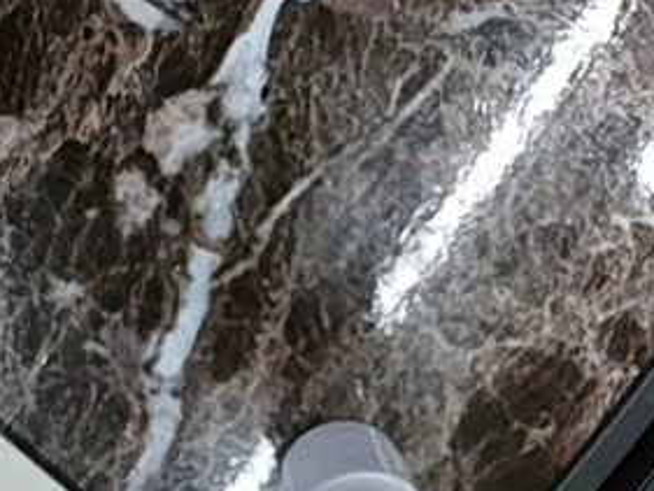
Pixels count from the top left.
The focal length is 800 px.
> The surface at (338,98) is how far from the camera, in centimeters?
approx. 13.1 centimeters
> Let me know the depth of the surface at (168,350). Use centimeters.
approx. 13.6 centimeters
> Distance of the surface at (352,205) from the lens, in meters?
approx. 0.135 meters
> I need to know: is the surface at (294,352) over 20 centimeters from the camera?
no
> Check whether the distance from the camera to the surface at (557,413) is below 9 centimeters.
no
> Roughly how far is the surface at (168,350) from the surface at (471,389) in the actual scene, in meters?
approx. 0.055 meters
